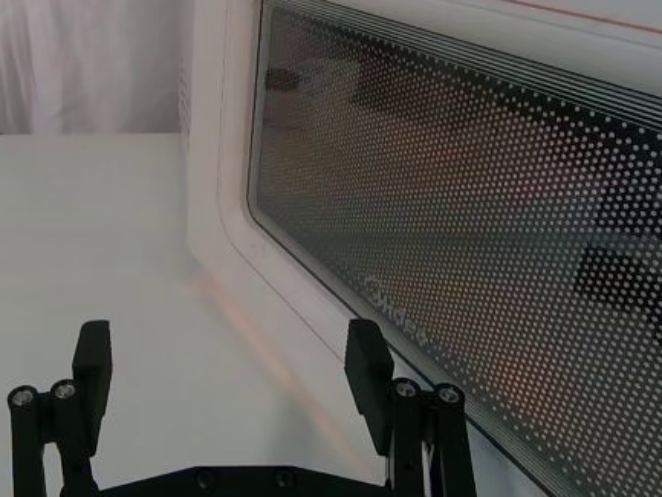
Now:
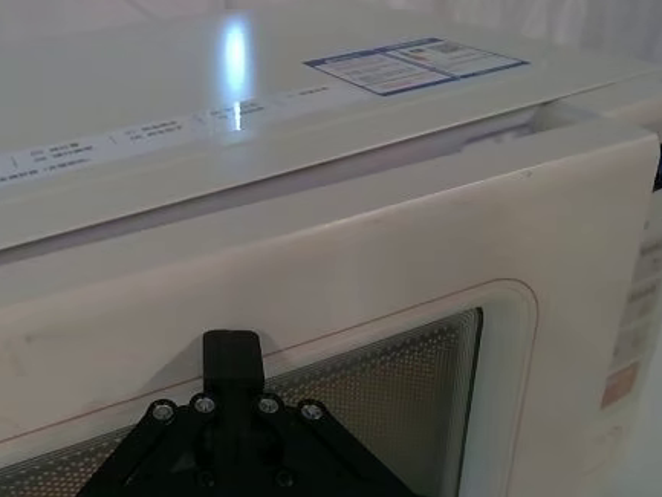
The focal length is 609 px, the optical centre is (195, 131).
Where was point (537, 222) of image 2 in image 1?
out of view
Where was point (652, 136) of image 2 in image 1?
out of view
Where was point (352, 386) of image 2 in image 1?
hidden
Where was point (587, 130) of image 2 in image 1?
out of view
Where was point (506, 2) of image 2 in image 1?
out of view
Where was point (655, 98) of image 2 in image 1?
out of view
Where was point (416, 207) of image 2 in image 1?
out of view
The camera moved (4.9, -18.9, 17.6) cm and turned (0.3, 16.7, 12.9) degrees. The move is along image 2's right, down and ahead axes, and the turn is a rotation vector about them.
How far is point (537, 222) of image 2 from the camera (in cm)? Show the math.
Same point in image 1: out of view, so can't triangulate
Depth by eye ≈ 20.6 cm
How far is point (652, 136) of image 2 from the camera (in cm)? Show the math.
Same point in image 1: out of view, so can't triangulate
Depth by eye ≈ 21.8 cm
